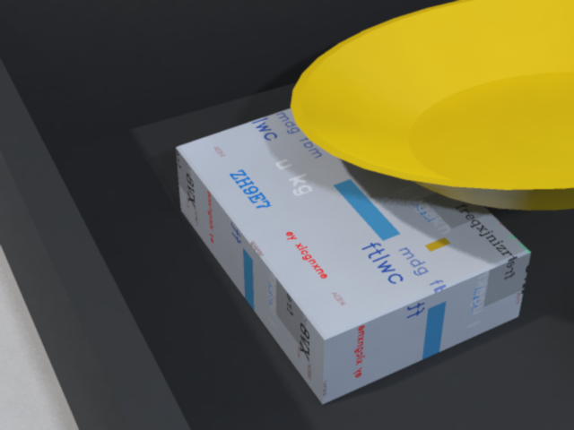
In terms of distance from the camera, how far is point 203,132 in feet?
1.383

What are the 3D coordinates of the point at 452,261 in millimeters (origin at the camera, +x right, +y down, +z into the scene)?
(47, 13, 331)

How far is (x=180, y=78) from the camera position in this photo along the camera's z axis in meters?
0.418

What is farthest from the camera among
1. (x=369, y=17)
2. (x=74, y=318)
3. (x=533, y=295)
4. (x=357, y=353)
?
(x=369, y=17)

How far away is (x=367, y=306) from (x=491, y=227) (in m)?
0.050

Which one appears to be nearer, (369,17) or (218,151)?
(218,151)

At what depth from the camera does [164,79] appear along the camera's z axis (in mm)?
415

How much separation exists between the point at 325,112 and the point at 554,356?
0.100m

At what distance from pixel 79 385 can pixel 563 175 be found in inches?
5.70

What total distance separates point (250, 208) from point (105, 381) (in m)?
0.112

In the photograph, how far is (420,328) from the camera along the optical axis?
33.0cm

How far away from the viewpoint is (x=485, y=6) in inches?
16.16

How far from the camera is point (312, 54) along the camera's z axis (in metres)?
0.439

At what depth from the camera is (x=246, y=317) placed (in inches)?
13.94

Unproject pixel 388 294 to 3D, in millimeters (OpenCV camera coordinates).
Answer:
(28, 22, 321)

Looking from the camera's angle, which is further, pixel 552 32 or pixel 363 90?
pixel 552 32

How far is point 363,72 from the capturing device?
1.260 ft
